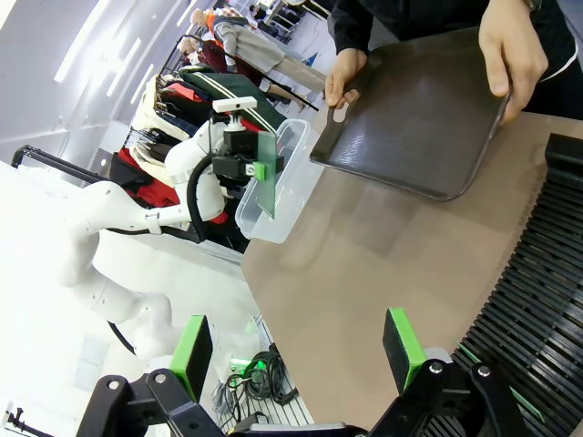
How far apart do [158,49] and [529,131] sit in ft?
20.908

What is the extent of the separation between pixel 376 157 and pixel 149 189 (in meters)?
1.787

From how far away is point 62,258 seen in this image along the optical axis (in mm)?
641

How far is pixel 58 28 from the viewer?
75.29 inches

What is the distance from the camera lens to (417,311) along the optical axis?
0.427 metres

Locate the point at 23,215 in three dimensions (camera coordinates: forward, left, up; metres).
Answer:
(1.461, 1.569, 0.061)

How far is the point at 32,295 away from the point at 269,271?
1.819m

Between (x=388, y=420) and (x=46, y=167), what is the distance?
263.5cm

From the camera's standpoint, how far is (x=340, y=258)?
63.4cm

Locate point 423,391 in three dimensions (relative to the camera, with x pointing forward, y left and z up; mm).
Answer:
(90, -42, -53)

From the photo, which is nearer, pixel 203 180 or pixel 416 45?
pixel 416 45

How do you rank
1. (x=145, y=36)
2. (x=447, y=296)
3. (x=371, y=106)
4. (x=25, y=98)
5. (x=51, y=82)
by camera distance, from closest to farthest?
(x=447, y=296)
(x=371, y=106)
(x=25, y=98)
(x=51, y=82)
(x=145, y=36)

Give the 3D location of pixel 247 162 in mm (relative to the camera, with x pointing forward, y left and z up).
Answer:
(527, 73, 103)

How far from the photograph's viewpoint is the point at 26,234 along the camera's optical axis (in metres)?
1.501

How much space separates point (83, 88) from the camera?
125.64 inches

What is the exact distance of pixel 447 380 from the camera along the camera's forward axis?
0.311 ft

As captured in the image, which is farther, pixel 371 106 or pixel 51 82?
pixel 51 82

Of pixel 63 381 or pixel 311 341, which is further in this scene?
pixel 63 381

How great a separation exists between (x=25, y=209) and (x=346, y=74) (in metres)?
1.876

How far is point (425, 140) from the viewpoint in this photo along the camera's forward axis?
1.362 ft

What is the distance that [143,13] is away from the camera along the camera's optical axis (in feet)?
12.082

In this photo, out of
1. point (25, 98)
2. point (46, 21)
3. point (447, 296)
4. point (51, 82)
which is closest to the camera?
point (447, 296)

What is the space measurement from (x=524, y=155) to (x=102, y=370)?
8.564 feet
